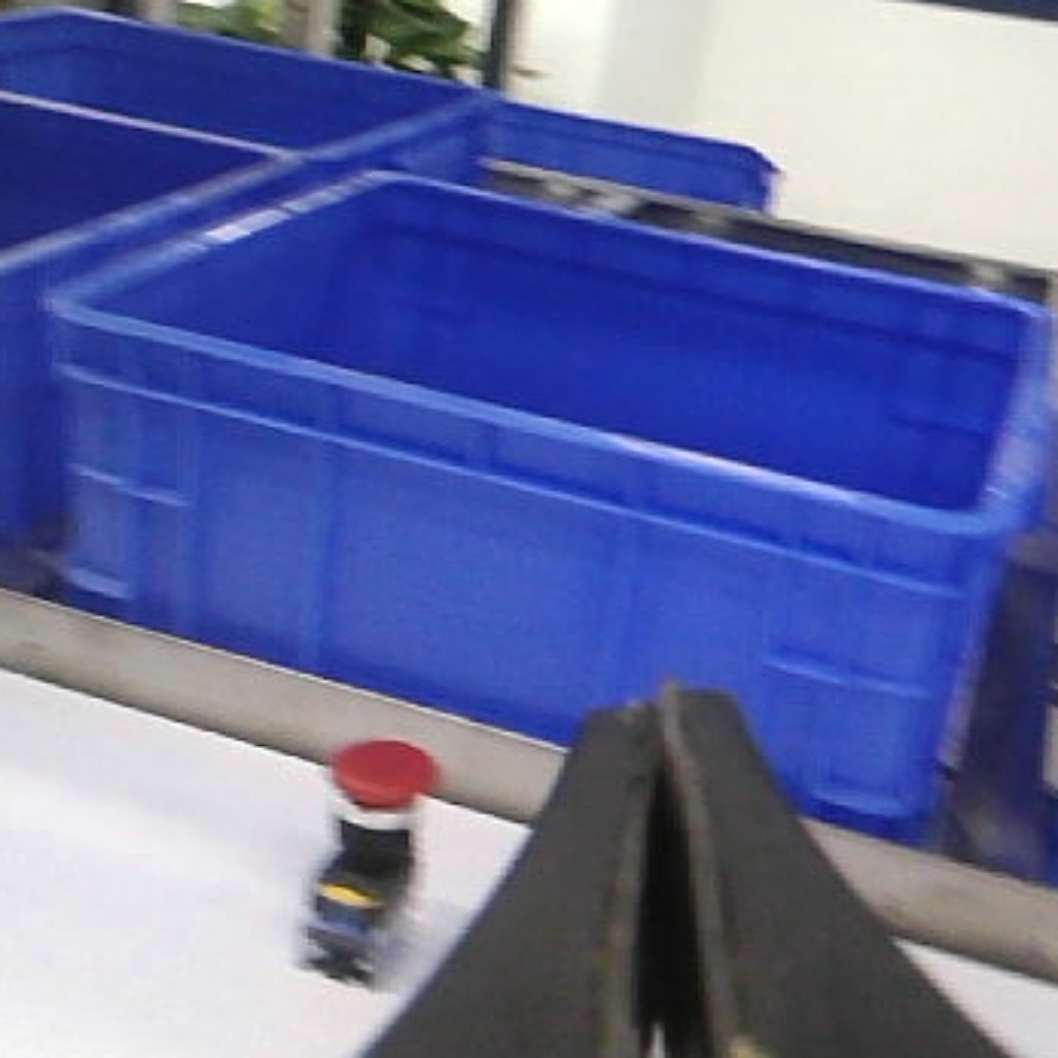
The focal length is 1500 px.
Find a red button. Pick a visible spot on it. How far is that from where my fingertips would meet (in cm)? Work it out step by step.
Where the fingertips would meet: at (669, 816), depth ≈ 11.7 cm
Red button: at (379, 772), depth ≈ 51.6 cm
Ahead = object depth − fingertip depth = 51.6 − 11.7 = 39.9 cm
Right of the fingertips ≈ -8.9 cm
Down from the fingertips ≈ 9.4 cm
Straight-line distance = √(ahead² + right² + down²) = √(39.9² + (-8.9)² + 9.4²) = 41.9 cm
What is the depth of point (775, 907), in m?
0.083
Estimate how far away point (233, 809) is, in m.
0.620
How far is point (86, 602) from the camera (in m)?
0.705
